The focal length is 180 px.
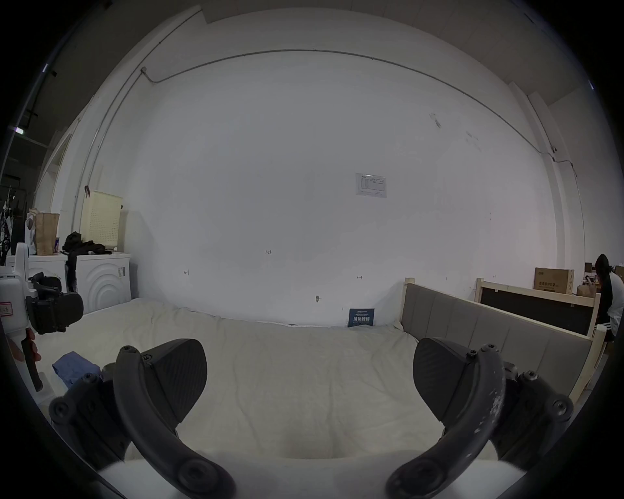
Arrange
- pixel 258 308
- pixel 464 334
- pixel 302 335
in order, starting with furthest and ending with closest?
1. pixel 258 308
2. pixel 302 335
3. pixel 464 334

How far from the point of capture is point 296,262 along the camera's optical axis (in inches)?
46.63

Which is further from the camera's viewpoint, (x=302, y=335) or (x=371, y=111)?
(x=371, y=111)

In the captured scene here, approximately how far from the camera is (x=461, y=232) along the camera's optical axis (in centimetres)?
119.8

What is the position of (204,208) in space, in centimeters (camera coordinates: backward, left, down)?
(-118.1, 78.7, -30.2)

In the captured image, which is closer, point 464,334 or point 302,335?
point 464,334

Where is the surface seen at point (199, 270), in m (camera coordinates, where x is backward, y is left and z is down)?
(-1.172, 0.811, 0.145)

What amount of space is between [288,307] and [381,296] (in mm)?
630

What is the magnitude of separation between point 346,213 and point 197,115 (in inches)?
64.42

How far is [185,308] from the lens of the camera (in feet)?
3.51

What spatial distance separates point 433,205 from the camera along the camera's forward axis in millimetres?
1199

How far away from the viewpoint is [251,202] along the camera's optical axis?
3.894 feet

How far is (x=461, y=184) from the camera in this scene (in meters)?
1.20

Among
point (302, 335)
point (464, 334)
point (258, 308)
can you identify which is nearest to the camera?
point (464, 334)

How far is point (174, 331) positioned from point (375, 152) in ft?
5.63

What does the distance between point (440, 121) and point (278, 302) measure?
2.16m

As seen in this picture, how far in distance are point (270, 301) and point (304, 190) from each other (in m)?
0.78

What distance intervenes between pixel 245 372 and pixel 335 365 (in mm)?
362

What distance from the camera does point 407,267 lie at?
1.19 meters

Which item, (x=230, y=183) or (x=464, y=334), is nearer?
(x=464, y=334)

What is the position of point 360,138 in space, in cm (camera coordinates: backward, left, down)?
(-119.5, -36.7, -83.8)

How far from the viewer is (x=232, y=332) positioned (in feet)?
2.89

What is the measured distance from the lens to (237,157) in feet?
3.90
